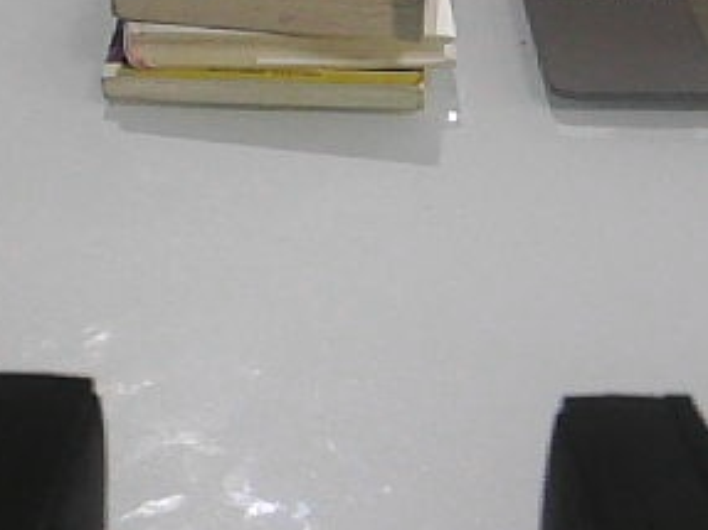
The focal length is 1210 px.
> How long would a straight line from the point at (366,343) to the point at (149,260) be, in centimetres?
About 9.9 cm.
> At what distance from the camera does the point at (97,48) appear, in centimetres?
Looks like 60.8 cm.
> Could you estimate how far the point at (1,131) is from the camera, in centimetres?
55.5 cm, roughly.
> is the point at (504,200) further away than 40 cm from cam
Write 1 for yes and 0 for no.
1
